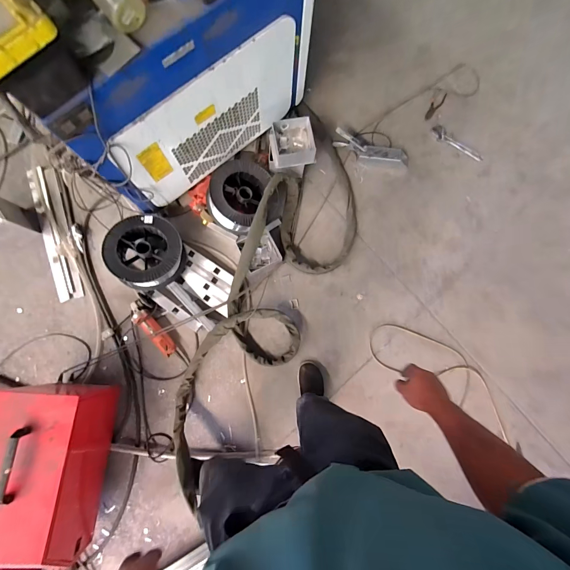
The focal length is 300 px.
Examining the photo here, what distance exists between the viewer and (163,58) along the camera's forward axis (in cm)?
78.0

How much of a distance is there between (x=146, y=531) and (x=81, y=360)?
2.460 feet

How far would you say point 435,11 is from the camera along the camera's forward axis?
150.7cm

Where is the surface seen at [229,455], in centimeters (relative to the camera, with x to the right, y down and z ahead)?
(-22.4, 68.6, 121.7)

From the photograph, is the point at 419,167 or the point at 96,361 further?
the point at 419,167

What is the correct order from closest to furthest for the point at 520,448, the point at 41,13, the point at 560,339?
the point at 41,13, the point at 520,448, the point at 560,339

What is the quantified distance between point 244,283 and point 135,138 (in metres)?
0.661

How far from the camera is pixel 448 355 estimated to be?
4.384ft

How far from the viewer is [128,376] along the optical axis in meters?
1.259

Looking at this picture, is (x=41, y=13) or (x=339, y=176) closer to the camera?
(x=41, y=13)

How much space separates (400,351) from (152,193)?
1222mm

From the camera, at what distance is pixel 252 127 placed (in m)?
1.297

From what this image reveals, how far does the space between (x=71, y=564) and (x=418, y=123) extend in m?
2.399

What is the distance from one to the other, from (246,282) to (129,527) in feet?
3.593

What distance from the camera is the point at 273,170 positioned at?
129.5 centimetres

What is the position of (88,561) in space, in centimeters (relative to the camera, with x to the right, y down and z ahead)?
(-76.9, 107.8, 118.1)

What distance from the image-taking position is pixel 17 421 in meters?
0.940

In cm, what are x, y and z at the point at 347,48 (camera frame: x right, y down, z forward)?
(31.4, -119.4, 153.1)

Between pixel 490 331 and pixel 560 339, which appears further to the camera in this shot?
pixel 560 339

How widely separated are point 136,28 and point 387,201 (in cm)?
110.9

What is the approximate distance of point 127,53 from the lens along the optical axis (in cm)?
72.2

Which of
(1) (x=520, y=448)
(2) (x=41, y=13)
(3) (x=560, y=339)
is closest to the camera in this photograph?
(2) (x=41, y=13)

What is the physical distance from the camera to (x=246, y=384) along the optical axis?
128.5cm
